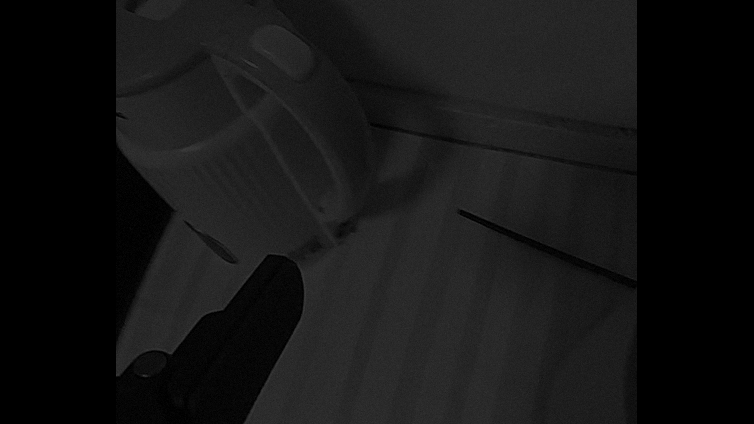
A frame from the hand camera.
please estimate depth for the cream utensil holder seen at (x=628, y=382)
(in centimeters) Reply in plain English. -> From the viewpoint of this photo, the cream utensil holder seen at (x=628, y=382) is 15.3 centimetres away.
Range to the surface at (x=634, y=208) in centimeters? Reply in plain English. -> Measured from the camera, the surface at (x=634, y=208) is 39.4 centimetres away.
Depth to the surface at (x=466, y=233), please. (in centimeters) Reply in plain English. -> From where the picture was taken, the surface at (x=466, y=233) is about 41.6 centimetres away.
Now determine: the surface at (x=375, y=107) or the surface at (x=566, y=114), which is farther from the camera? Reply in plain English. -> When the surface at (x=375, y=107) and the surface at (x=566, y=114) are compared by camera distance, the farther is the surface at (x=375, y=107).
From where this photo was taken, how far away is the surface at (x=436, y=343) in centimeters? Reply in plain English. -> The camera sees the surface at (x=436, y=343) at a depth of 37.9 centimetres.
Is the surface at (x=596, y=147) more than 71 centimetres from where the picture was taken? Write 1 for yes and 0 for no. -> 0
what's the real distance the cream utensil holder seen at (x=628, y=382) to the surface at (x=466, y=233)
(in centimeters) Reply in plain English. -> The distance of the cream utensil holder seen at (x=628, y=382) from the surface at (x=466, y=233) is about 26.7 centimetres.
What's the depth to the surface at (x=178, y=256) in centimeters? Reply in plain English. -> The camera is separated from the surface at (x=178, y=256) by 45.2 centimetres.
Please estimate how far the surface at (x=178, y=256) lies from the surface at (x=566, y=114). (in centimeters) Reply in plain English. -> The distance of the surface at (x=178, y=256) from the surface at (x=566, y=114) is about 38.1 centimetres.
